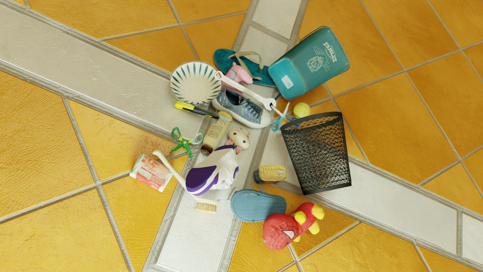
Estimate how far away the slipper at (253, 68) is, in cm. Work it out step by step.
Edges: (213, 58), (271, 77)
Actual size across the line of sight ≈ 23.1 cm
Size in pixels = √((271 − 213)² + (77 − 58)²) = 61 px
Focal length ≈ 350 px
Depth = focal length × actual size / size in pixels = 350 × 23.1 / 61 = 132.5 cm
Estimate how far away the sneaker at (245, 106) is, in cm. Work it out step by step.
Edges: (217, 95), (269, 124)
Actual size across the line of sight ≈ 20.8 cm
Size in pixels = √((269 − 217)² + (124 − 95)²) = 60 px
Depth = focal length × actual size / size in pixels = 350 × 20.8 / 60 = 121.3 cm
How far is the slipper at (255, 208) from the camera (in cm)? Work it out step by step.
Edges: (230, 204), (286, 208)
Actual size across the line of sight ≈ 18.1 cm
Size in pixels = √((286 − 230)² + (208 − 204)²) = 56 px
Depth = focal length × actual size / size in pixels = 350 × 18.1 / 56 = 113.1 cm
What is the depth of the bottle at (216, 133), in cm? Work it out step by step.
Edges: (226, 112), (204, 155)
Actual size across the line of sight ≈ 16.3 cm
Size in pixels = √((226 − 204)² + (155 − 112)²) = 48 px
Depth = focal length × actual size / size in pixels = 350 × 16.3 / 48 = 118.9 cm
